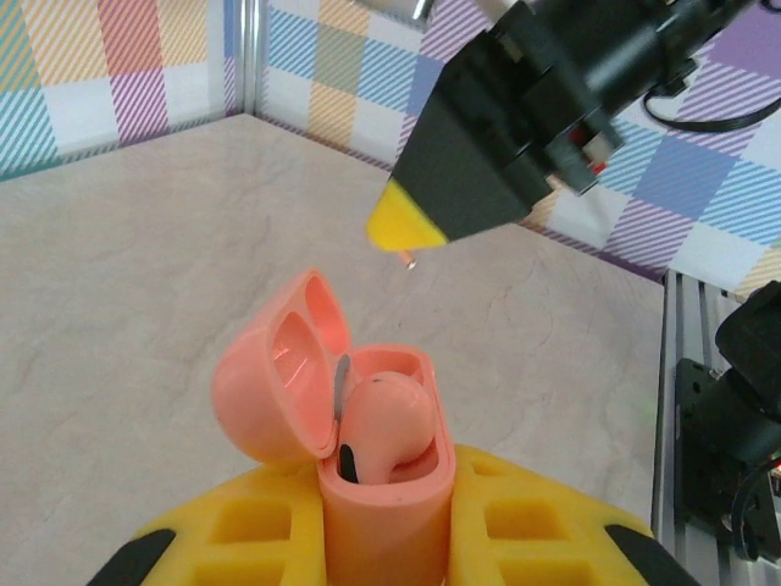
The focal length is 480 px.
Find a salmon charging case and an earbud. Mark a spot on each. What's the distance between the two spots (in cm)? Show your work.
Salmon charging case: pixel (259, 403), depth ≈ 6.1 cm
Earbud: pixel (388, 418), depth ≈ 7.0 cm
Difference in the image plane ≈ 1.7 cm
Depth difference = 7.0 - 6.1 = 0.9 cm
Distance = √(difference in the image plane² + depth difference²) = √(1.7² + 0.9²) = 1.9 cm
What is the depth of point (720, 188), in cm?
59.8
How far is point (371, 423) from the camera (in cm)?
7.1
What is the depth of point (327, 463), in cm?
7.1
